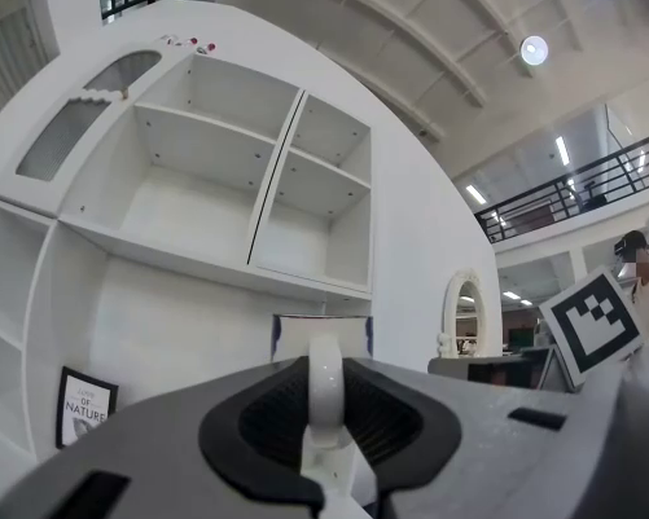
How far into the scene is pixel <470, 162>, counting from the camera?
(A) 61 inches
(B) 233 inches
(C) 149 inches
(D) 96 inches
C
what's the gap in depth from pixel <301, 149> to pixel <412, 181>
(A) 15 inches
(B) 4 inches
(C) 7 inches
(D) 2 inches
A
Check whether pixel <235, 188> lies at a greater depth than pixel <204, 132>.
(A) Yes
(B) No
A
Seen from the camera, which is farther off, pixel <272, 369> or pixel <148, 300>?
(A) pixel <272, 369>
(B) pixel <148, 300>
B
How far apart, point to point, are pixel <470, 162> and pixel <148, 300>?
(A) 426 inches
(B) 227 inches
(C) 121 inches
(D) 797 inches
B
